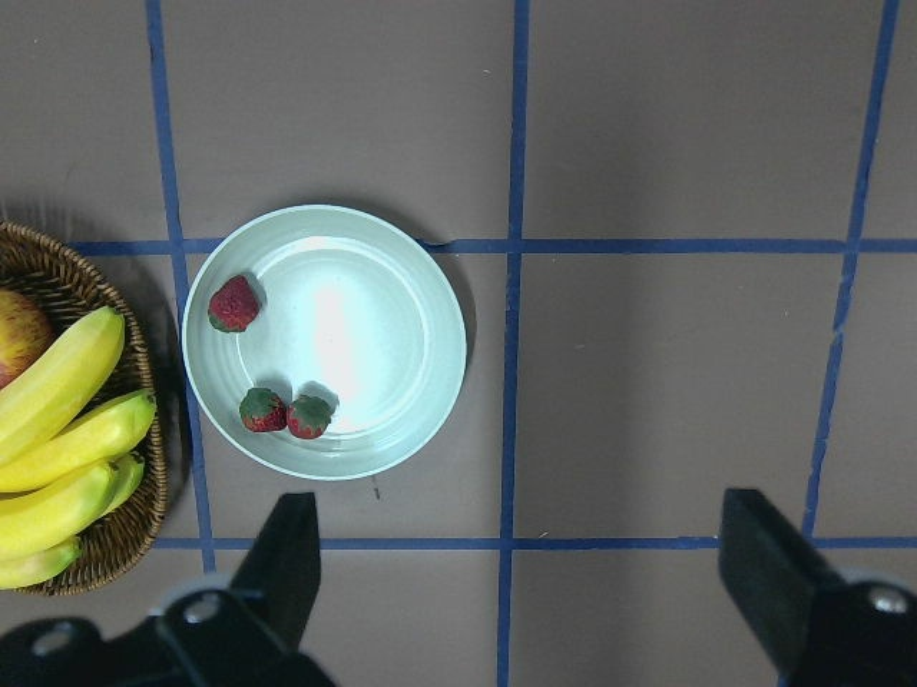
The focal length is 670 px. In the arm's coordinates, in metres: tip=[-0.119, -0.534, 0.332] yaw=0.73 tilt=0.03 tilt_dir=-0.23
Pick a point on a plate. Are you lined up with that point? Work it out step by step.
Plate: pixel (358, 328)
Spot straight below the gripper: (487, 289)
Offset right in the image: about -0.093 m
Offset up in the image: about -0.026 m
Image right, in the arm's axes = (cos(yaw), sin(yaw)) = (cos(0.73), sin(0.73)) = (0.745, 0.667)
Image up, in the arm's axes = (-sin(yaw), cos(yaw)) = (-0.667, 0.745)
Move = offset right * image right + offset up * image up = -0.093 * (0.745, 0.667) + (-0.026) * (-0.667, 0.745) = (-0.052, -0.081) m
Target = tip + move = (-0.119, -0.534) + (-0.052, -0.081) = (-0.171, -0.615) m
Distance to move = sqrt((-0.052)^2 + (-0.081)^2) = 0.096 m
Lined up (within 0.02 m)? 0.096 >= 0.02, so no
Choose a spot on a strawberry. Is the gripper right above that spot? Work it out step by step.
Strawberry: pixel (234, 308)
Spot straight below the gripper: (487, 289)
Offset right in the image: about -0.170 m
Offset up in the image: about -0.004 m
Image right, in the arm's axes = (cos(yaw), sin(yaw)) = (cos(0.73), sin(0.73)) = (0.745, 0.667)
Image up, in the arm's axes = (-sin(yaw), cos(yaw)) = (-0.667, 0.745)
Move = offset right * image right + offset up * image up = -0.170 * (0.745, 0.667) + (-0.004) * (-0.667, 0.745) = (-0.124, -0.116) m
Target = tip + move = (-0.119, -0.534) + (-0.124, -0.116) = (-0.243, -0.650) m
Distance to move = sqrt((-0.124)^2 + (-0.116)^2) = 0.170 m
Lined up (within 0.02 m)? 0.170 >= 0.02, so no
